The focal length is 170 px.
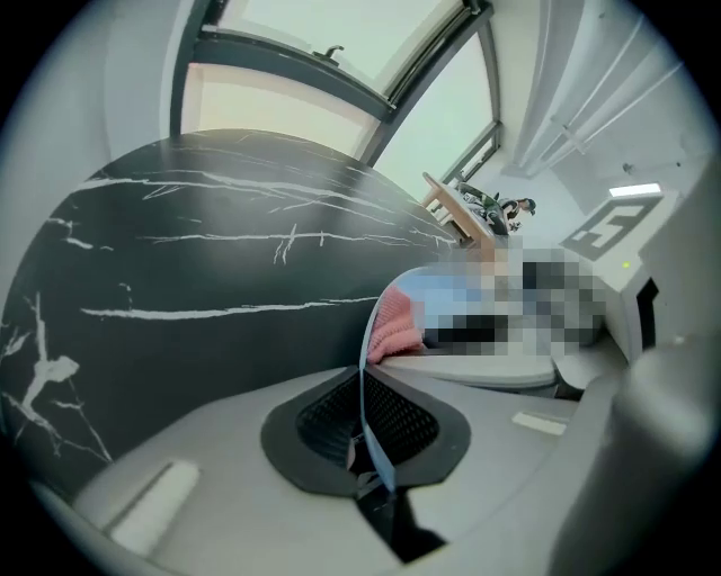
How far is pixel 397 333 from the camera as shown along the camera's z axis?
0.402ft

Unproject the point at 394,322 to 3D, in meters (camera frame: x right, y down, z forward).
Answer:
(0.028, 0.031, 0.128)

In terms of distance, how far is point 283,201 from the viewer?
177 mm

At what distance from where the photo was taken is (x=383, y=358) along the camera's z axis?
116 millimetres

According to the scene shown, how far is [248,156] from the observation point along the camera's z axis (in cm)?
19.2

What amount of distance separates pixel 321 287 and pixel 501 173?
3737 mm

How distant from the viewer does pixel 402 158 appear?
110.6 cm

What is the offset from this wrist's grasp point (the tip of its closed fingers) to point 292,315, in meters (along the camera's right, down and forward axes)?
(-0.057, -0.029, 0.009)

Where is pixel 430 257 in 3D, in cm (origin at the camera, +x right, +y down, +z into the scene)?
(13.0, -4.6, 29.2)

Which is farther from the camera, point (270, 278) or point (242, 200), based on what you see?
point (242, 200)

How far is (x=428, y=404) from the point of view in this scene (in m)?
0.06

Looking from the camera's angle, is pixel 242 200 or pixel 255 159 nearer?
pixel 242 200

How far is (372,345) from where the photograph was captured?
117 mm

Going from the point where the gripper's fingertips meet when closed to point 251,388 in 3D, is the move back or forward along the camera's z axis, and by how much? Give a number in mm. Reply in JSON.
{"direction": "back", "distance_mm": 28}

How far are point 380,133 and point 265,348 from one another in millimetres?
1065

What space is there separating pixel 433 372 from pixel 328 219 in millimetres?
190

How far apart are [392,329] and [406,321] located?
0.045 feet

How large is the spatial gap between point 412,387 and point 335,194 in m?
0.26

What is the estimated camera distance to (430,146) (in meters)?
1.17

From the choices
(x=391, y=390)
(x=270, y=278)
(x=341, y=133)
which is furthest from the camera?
(x=341, y=133)

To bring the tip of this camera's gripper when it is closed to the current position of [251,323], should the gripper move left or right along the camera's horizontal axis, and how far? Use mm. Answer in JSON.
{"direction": "left", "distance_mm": 80}

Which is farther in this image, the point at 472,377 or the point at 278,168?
the point at 278,168

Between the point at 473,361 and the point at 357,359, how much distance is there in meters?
0.08

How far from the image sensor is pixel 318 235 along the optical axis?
17.6 centimetres

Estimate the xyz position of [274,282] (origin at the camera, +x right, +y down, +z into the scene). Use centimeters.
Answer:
(-6.6, 0.0, 12.5)

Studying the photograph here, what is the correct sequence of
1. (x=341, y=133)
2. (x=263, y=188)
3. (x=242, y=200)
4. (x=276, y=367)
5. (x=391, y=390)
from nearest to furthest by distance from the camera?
1. (x=391, y=390)
2. (x=276, y=367)
3. (x=242, y=200)
4. (x=263, y=188)
5. (x=341, y=133)

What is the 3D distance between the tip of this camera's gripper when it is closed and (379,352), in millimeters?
8
